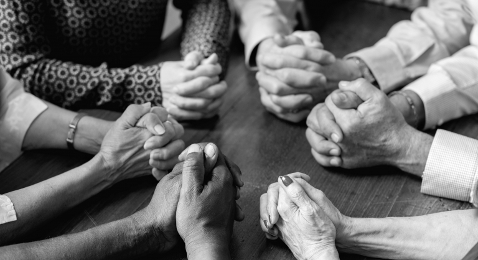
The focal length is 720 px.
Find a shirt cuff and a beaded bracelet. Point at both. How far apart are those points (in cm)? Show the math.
Shirt cuff: at (437, 96), depth ≈ 100.4 cm
Beaded bracelet: at (409, 104), depth ≈ 100.3 cm
Gap in the image plane ≈ 4.0 cm
Depth gap = 100.4 − 100.3 = 0.1 cm
Straight-line distance = √(gap in the image plane² + depth gap²) = √(4.0² + 0.1²) = 4.0 cm
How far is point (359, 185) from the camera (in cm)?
94.7
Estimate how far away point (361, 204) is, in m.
0.92
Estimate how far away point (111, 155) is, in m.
0.94
